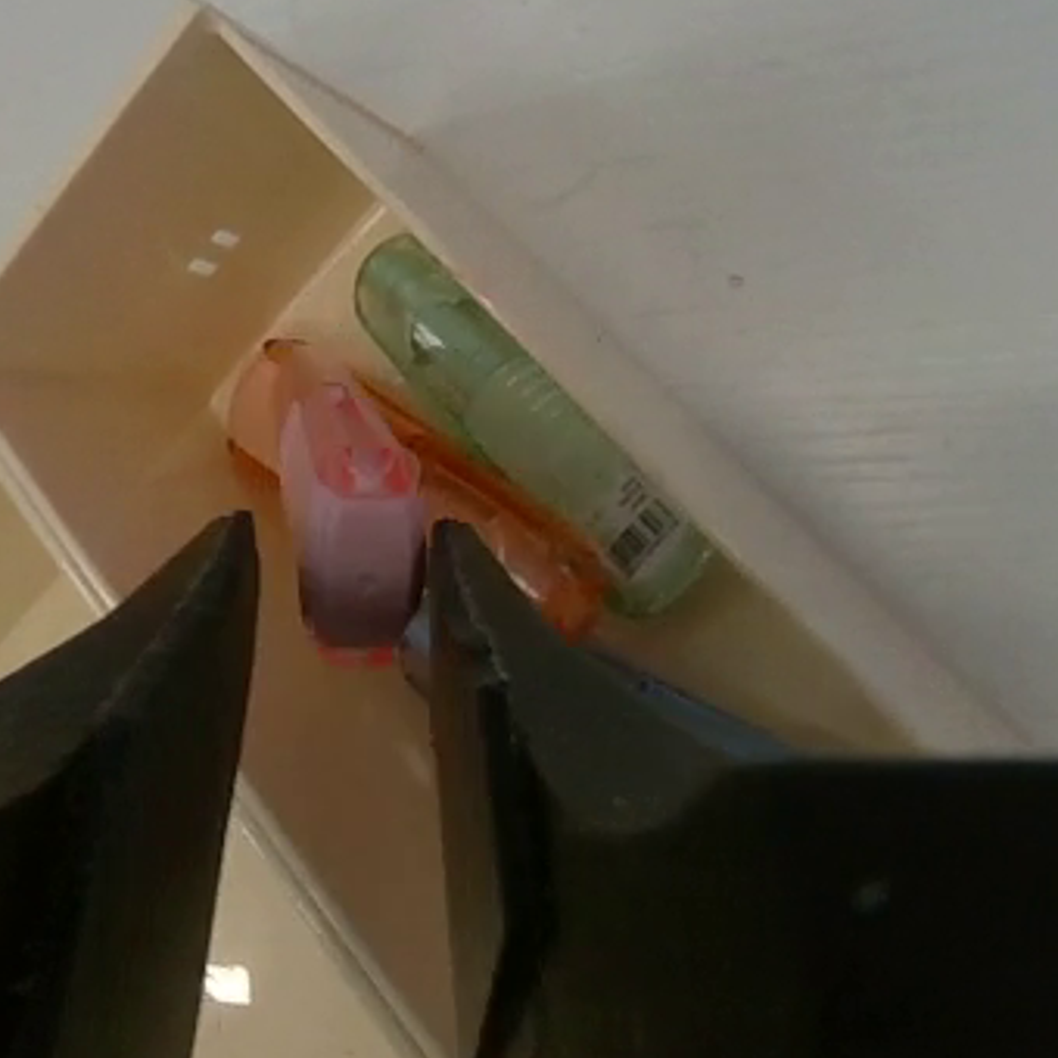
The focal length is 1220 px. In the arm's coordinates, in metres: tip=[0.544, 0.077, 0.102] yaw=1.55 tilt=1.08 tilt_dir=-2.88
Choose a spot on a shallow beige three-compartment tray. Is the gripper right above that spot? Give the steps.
Shallow beige three-compartment tray: at (51, 458)
Where the gripper would land: (341, 551)
Error right in the picture ≈ -0.065 m
Error up in the picture ≈ 0.015 m
Picture right, in the arm's axes = (cos(yaw), sin(yaw)) = (cos(1.55), sin(1.55)) = (0.021, 1.000)
Picture up, in the arm's axes = (-sin(yaw), cos(yaw)) = (-1.000, 0.021)
Move = error right · picture right + error up · picture up = -0.065 · (0.021, 1.000) + 0.015 · (-1.000, 0.021) = (-0.016, -0.065) m
Target = tip + move = (0.544, 0.077) + (-0.016, -0.065) = (0.528, 0.012) m
Length of the move = √((-0.016)² + (-0.065)²) = 0.067 m
Lined up (within 0.02 m)? 0.067 ≥ 0.02, so no
